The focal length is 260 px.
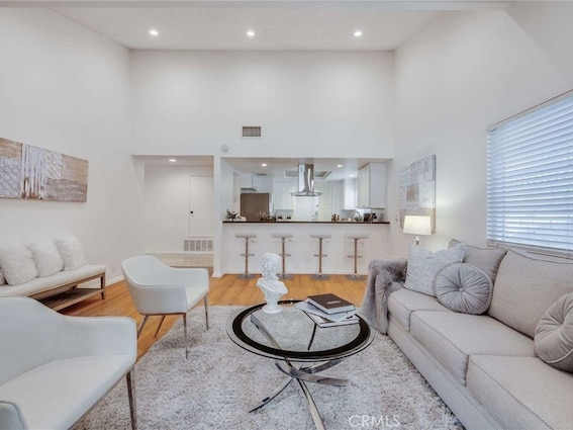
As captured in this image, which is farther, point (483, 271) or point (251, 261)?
point (251, 261)

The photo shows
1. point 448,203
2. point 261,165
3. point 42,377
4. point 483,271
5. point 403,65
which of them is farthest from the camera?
point 261,165

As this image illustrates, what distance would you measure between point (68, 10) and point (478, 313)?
5970mm

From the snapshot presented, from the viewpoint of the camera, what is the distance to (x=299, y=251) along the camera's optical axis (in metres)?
5.28

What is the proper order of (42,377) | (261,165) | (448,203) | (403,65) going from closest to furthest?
(42,377) < (448,203) < (403,65) < (261,165)

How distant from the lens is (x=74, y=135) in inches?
151

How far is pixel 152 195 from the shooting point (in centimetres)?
695

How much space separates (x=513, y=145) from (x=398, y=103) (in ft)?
9.27

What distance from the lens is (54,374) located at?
127 cm

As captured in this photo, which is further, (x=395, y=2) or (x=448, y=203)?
(x=448, y=203)

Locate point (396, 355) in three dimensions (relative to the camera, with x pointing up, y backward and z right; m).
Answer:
(-1.18, -2.19, 0.93)

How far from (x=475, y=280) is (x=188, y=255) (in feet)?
20.7

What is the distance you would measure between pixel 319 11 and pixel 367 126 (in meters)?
2.04

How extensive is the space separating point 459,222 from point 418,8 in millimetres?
2336

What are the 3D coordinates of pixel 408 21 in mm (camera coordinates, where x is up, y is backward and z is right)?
(2972, -4006, 1886)

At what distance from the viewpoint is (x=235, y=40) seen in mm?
4705

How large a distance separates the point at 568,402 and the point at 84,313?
167 inches

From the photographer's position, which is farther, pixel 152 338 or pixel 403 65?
pixel 403 65

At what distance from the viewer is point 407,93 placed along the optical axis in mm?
4432

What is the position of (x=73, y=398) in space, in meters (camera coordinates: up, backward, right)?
(-0.76, -1.11, -0.89)

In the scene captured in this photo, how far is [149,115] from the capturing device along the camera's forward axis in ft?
16.4

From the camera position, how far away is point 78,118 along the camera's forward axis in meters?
3.91

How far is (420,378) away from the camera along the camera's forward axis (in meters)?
1.88
